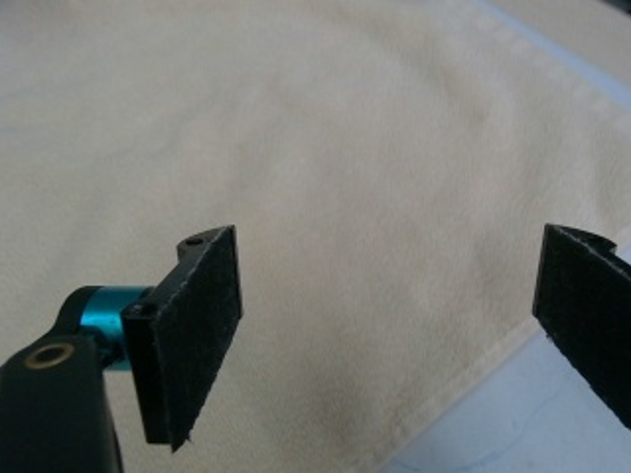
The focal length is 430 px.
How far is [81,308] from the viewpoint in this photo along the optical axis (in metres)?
0.079

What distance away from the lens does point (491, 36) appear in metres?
0.228

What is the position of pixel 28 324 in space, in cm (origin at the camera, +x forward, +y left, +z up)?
(17.3, 11.1, -3.4)

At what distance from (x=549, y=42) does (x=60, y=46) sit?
27.6 centimetres

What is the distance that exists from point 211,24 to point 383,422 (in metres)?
0.231

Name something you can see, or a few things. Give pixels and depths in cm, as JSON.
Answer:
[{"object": "towel", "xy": [223, 119], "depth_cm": 21.5}]

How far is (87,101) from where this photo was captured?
0.758 feet

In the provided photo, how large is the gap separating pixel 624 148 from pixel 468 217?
83 millimetres

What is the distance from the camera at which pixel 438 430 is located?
5.55 inches

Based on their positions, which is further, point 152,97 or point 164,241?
point 152,97

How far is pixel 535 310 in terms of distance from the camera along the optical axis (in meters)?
0.106

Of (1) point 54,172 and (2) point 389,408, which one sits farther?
(1) point 54,172

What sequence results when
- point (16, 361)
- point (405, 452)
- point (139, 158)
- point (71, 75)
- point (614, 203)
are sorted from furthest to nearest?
point (71, 75) → point (139, 158) → point (614, 203) → point (405, 452) → point (16, 361)

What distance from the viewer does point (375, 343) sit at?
0.512ft

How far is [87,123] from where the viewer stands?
0.732ft

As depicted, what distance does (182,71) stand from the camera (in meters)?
0.235

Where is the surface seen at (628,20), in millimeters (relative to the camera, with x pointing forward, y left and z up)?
(231, -178, 123)

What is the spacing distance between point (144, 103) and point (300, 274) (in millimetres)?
129
